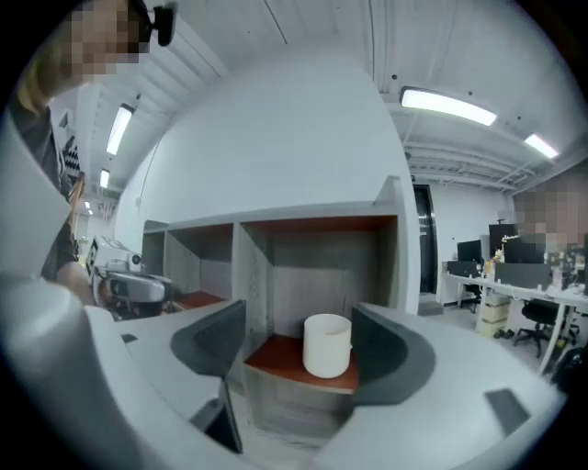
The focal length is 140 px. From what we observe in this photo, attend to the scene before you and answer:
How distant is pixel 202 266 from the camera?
433mm

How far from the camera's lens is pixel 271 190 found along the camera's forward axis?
0.384 metres

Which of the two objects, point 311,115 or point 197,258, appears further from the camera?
point 197,258

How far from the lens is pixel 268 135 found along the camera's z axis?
0.421m

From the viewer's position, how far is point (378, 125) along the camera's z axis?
30.4 cm

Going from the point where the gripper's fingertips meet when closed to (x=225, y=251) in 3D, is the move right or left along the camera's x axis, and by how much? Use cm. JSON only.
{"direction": "left", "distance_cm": 21.2}

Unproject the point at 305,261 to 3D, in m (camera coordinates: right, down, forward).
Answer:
(0.023, 0.062, 0.317)

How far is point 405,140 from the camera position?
136.7cm

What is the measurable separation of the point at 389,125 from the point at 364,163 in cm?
16.7

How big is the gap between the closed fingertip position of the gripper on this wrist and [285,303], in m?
0.244

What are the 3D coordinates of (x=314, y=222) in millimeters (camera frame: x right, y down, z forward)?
(32, -20, 228)

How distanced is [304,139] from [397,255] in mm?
393

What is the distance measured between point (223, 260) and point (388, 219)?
0.437m

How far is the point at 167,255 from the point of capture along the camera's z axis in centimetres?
32.8

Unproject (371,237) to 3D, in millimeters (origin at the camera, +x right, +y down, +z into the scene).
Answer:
(164, 6, 278)

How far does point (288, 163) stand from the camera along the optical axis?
37.9 centimetres

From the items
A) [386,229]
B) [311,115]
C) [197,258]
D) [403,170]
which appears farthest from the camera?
[197,258]

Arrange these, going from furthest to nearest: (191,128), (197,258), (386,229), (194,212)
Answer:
(191,128) > (194,212) > (197,258) > (386,229)

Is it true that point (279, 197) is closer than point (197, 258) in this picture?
Yes

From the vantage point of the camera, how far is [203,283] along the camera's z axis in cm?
42.5

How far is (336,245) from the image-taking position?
300 mm

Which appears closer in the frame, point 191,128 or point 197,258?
point 197,258

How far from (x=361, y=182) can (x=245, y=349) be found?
44.4 cm

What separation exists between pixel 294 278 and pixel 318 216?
0.605 ft

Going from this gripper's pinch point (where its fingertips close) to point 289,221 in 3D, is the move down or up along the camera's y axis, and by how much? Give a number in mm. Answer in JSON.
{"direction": "up", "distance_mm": 74}

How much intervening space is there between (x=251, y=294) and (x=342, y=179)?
33.3 centimetres

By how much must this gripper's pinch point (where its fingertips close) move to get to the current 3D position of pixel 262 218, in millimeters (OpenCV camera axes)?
(-48, -79, 120)
